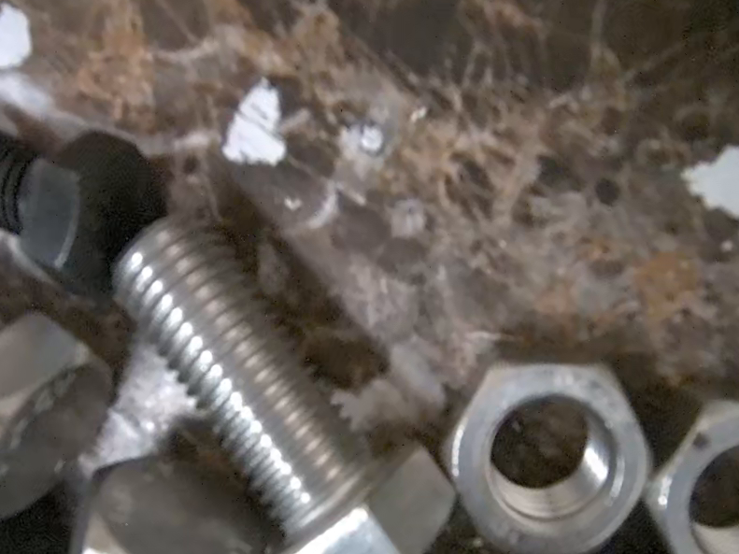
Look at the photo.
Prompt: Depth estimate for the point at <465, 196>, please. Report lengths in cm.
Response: 8.7

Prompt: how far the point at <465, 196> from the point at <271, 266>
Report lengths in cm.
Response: 2.9

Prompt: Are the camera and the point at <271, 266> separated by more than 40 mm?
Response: Yes.

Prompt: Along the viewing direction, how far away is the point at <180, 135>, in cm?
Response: 9.1

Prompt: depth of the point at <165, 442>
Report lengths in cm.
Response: 9.5

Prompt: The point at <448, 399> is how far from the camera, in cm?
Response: 8.9

